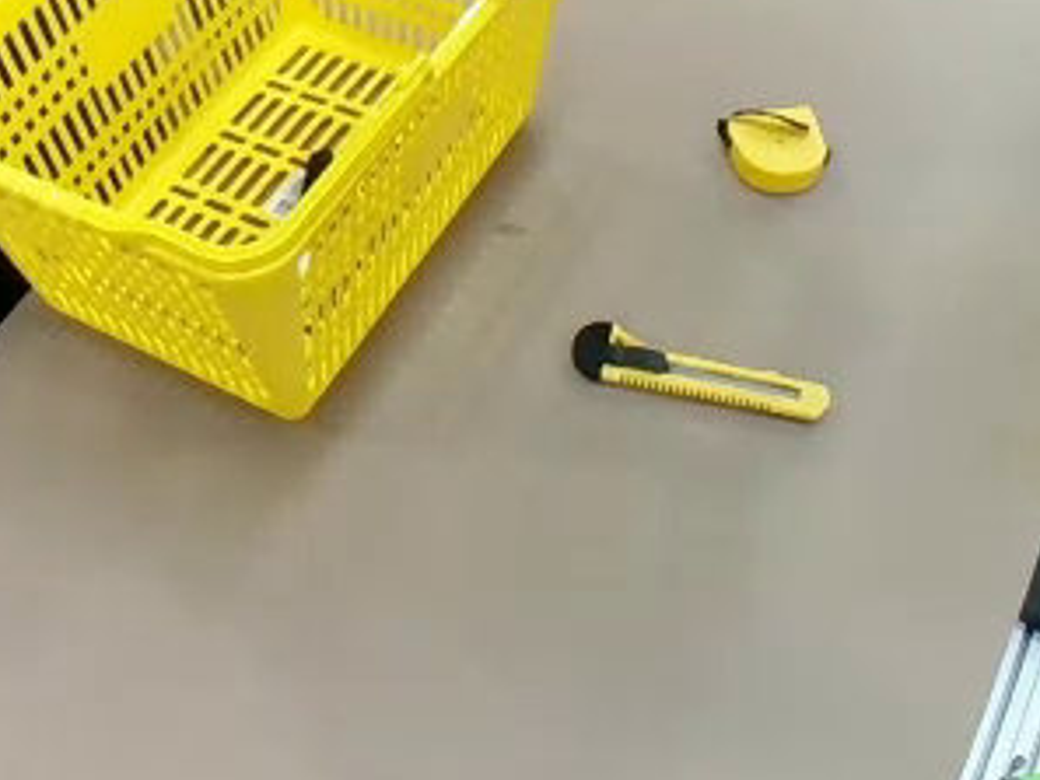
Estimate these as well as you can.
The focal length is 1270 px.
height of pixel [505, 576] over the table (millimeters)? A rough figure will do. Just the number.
0
